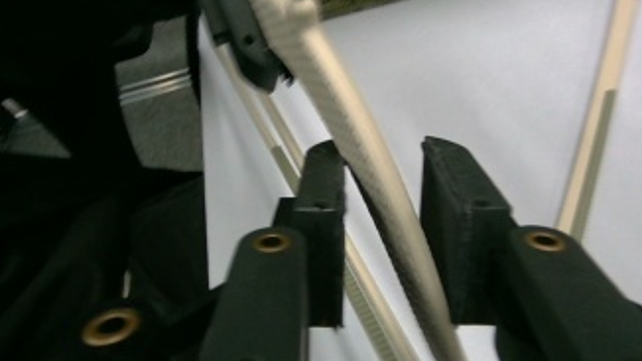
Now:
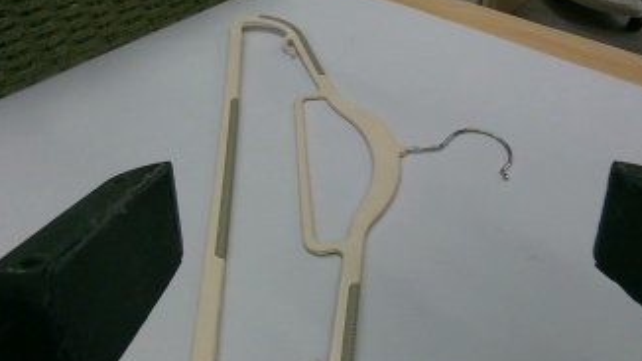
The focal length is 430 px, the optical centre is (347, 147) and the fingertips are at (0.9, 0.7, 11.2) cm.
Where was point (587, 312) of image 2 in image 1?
out of view
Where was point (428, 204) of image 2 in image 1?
out of view
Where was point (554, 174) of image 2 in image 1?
out of view
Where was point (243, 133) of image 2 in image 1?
[612, 141]
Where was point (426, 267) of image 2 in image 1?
out of view
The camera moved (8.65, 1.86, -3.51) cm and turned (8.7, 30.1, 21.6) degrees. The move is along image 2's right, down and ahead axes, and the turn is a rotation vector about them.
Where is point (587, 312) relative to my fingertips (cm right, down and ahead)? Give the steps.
Same point in image 1: out of view, so can't triangulate
Depth ~ 22.1 cm
Right of the camera ~ 12.5 cm
Down from the camera ~ 8.6 cm
From the fingertips = (right, down, depth) - fingertips = (12.5, 8.6, 22.1) - (0.9, 0.7, 11.2) = (11.6, 7.9, 10.9) cm
Would closing now pinch that exact spot? no
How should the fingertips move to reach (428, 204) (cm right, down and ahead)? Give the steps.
Same point in image 1: out of view, so can't triangulate
Depth ~ 27.5 cm
Right of the camera = (x - centre x) * depth / focal length = (428 - 347) * 27.5 / 430 = 5.2 cm
Down from the camera = (y - centre y) * depth / focal length = (204 - 147) * 27.5 / 430 = 3.6 cm
From the fingertips = (right, down, depth) - fingertips = (5.2, 3.6, 27.5) - (0.9, 0.7, 11.2) = (4.3, 2.9, 16.3) cm
Would closing now pinch that exact spot? no
